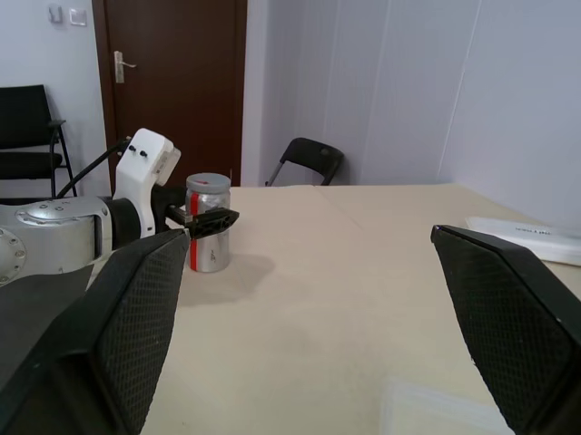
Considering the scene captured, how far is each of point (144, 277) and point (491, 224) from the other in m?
0.646

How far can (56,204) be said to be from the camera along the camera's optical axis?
296 millimetres

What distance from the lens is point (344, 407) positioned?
0.268 m

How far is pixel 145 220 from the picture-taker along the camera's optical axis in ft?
1.080

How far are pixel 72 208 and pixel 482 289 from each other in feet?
1.011

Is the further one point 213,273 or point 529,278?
point 213,273

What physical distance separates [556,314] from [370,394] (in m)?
0.255

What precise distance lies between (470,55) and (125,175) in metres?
0.876

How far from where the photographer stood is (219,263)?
1.406ft

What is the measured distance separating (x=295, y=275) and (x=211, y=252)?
0.342 feet

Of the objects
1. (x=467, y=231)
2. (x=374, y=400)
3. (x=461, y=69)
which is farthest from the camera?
(x=461, y=69)

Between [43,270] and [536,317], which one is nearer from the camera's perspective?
[536,317]

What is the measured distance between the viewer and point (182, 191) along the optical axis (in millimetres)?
372

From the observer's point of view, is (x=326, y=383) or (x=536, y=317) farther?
(x=326, y=383)

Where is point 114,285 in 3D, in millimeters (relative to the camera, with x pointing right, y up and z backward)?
(-31, -14, -66)

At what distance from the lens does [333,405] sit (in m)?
0.269

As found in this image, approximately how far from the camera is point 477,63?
84.9cm

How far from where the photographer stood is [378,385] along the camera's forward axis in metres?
0.289

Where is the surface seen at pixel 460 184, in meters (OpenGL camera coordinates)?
(0.450, 0.070, -0.901)

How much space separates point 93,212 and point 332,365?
0.240m

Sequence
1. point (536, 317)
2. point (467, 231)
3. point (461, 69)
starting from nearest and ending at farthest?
point (536, 317)
point (467, 231)
point (461, 69)

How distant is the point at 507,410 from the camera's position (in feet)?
0.226

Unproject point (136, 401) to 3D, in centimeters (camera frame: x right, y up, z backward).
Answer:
(-2.8, -3.6, -6.7)
